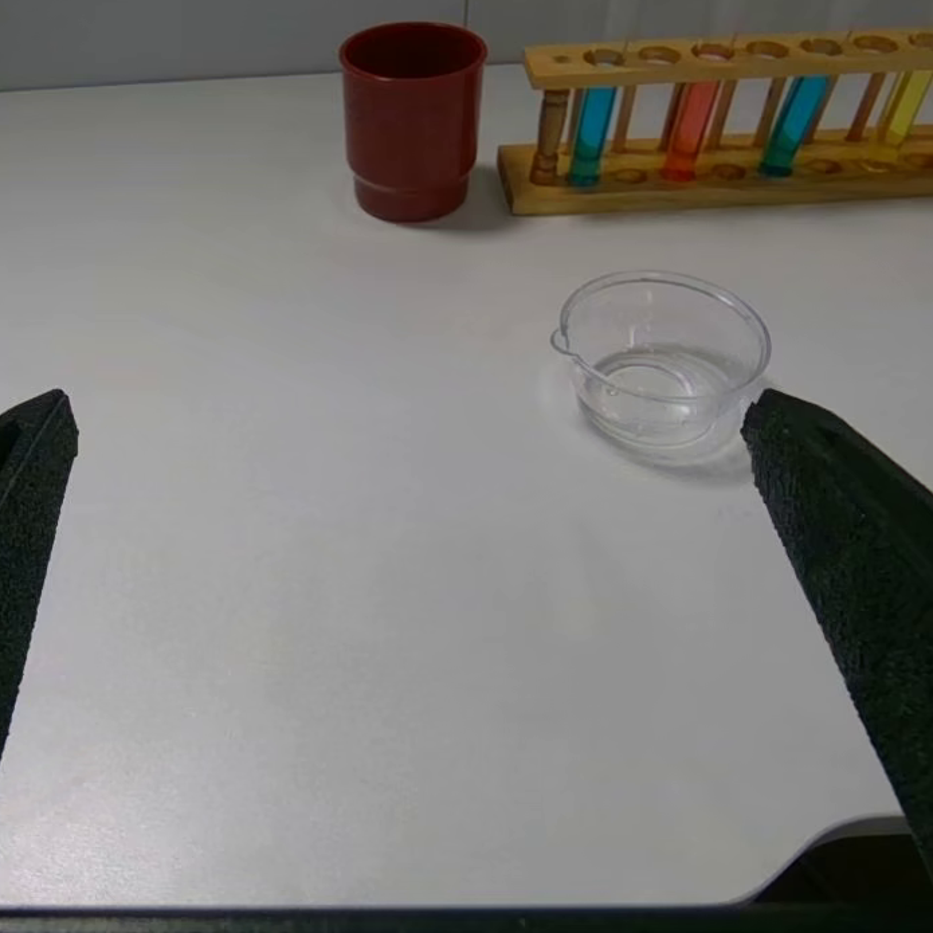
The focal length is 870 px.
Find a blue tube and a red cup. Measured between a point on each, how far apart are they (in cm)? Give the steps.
Blue tube: pixel (810, 89), depth ~ 47.0 cm
Red cup: pixel (422, 163), depth ~ 48.7 cm
Difference across the image ~ 21.4 cm
Depth difference = 48.7 - 47.0 = 1.7 cm
Total distance = sqrt(difference across the image**2 + depth difference**2) = sqrt(21.4**2 + 1.7**2) = 21.5 cm
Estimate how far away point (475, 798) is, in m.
0.275
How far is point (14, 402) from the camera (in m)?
0.420
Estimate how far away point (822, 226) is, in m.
0.495
